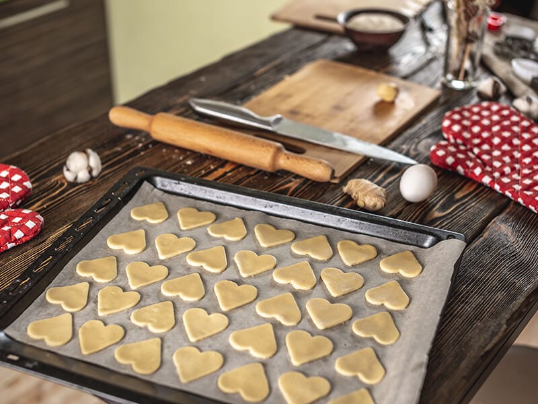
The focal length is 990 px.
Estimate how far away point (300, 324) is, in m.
1.117
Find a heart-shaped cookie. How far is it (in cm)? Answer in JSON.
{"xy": [196, 363], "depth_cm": 106.4}
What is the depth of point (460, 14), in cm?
154.0
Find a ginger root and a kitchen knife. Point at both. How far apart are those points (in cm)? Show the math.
Ginger root: at (366, 194), depth ~ 129.0 cm
Kitchen knife: at (294, 130), depth ~ 144.5 cm
Gap across the image ~ 13.0 cm
Depth gap = 144.5 - 129.0 = 15.5 cm
Total distance = sqrt(gap across the image**2 + depth gap**2) = sqrt(13.0**2 + 15.5**2) = 20.2 cm
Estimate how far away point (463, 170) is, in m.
1.373
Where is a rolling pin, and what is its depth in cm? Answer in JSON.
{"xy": [221, 143], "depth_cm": 138.1}
